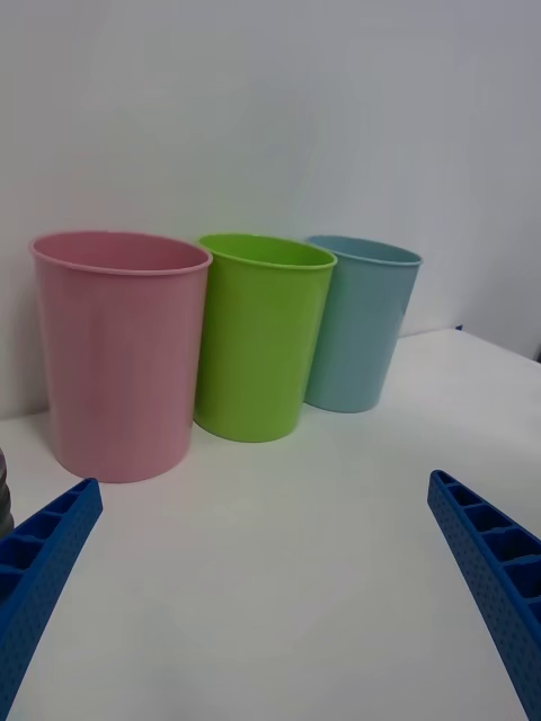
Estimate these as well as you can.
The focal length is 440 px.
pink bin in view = Y
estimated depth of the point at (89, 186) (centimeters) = 46.8
